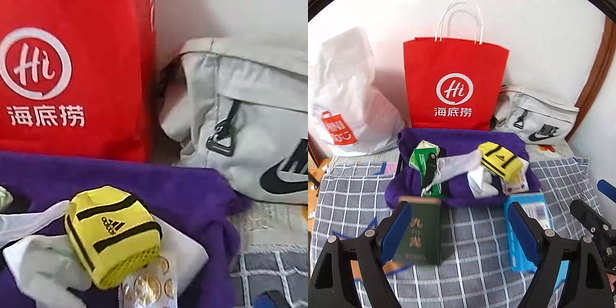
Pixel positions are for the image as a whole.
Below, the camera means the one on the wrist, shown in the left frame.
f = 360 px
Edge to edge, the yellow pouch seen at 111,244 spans 8 cm.
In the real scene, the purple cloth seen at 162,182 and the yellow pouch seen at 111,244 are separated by 14 cm, point to point.
